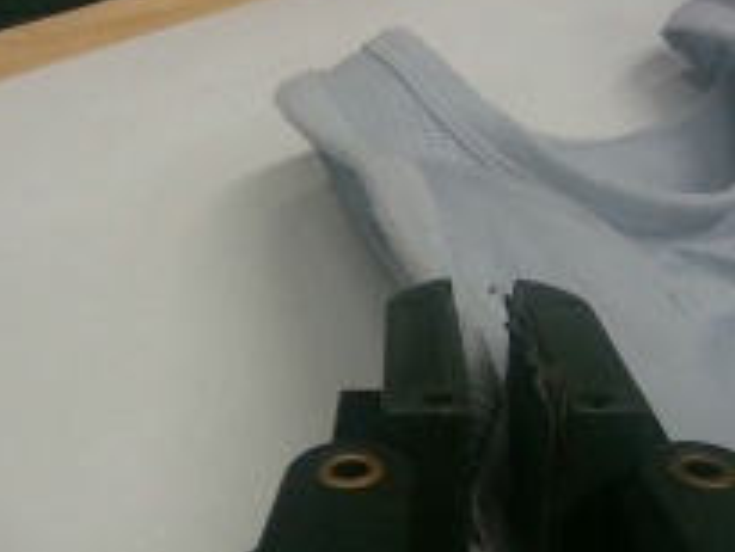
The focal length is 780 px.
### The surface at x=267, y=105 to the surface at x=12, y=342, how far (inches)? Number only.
5.7

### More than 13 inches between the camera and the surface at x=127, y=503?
no

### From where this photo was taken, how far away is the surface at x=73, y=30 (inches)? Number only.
16.6

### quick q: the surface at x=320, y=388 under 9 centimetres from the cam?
no

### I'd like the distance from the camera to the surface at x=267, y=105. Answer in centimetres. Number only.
32.3

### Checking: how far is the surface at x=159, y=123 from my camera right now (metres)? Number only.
0.316

